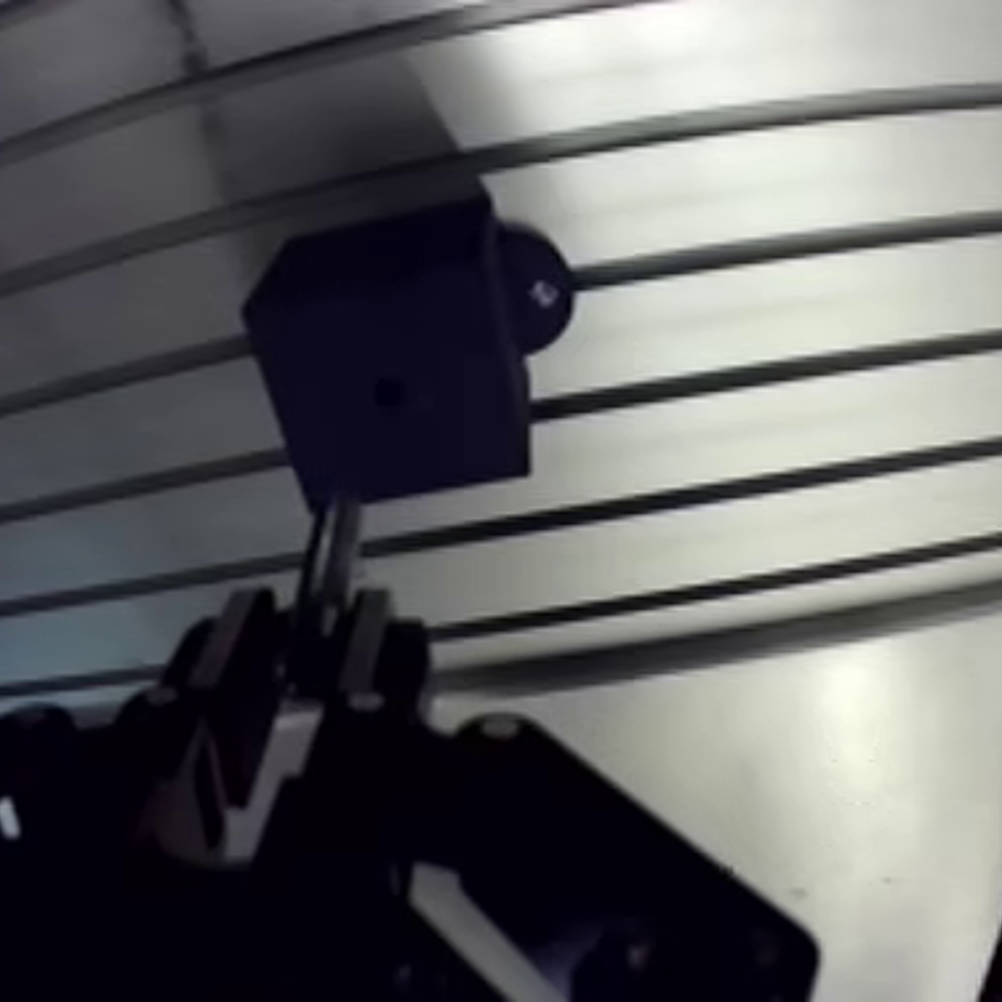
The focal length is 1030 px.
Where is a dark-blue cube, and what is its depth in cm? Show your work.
Pixel: (379, 326)
Opposite edges: (269, 381), (509, 335)
Apparent size = sqrt((509 - 269)^2 + (381 - 335)^2) = 244 px
True size: about 7.5 cm
Depth = focal length * true size / apparent size = 1030 * 7.5 / 244 = 31.7 cm
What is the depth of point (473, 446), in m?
0.318
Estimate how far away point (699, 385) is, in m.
0.388
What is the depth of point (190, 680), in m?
0.143
